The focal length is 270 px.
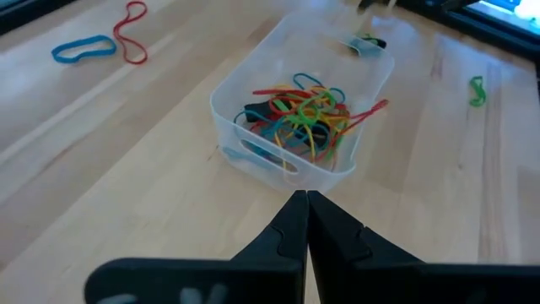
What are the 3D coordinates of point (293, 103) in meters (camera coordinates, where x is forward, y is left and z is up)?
(0.317, -0.024, 0.060)

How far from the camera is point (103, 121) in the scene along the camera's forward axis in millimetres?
300

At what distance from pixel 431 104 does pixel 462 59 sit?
0.560 feet

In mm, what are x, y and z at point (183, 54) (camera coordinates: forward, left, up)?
(377, 124, 139)

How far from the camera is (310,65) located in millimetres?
412

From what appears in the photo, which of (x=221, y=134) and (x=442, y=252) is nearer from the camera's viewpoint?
(x=221, y=134)

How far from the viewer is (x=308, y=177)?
0.794 feet

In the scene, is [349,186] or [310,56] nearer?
[349,186]

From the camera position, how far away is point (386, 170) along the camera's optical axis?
329 mm

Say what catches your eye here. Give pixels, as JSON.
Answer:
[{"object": "bin", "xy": [252, 152]}]

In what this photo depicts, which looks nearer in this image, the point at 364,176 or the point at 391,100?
the point at 364,176

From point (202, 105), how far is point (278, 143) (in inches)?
4.36

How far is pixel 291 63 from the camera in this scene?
15.96 inches

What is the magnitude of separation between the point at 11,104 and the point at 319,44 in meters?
0.410

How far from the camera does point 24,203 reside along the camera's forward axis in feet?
0.792

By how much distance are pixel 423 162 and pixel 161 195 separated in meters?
0.313

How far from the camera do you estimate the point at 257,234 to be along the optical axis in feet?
0.860

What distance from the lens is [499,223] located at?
315 mm
